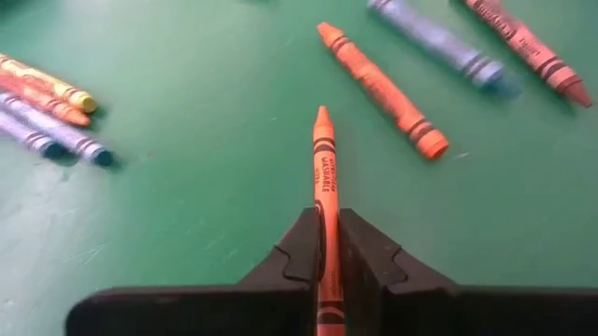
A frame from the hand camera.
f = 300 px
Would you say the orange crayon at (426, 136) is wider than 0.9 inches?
no

